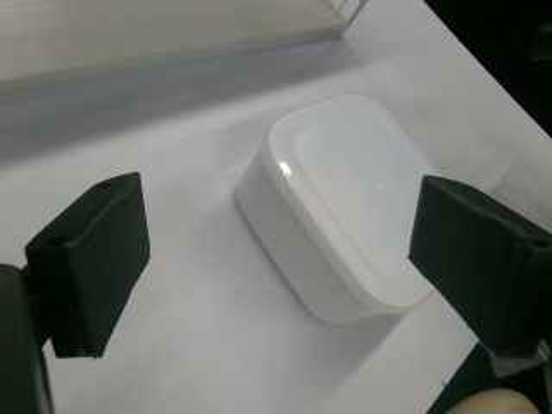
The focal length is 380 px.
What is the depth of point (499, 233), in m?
0.08
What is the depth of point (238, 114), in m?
0.29
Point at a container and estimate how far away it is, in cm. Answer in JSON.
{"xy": [338, 199], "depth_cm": 19.8}
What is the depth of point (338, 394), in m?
0.22
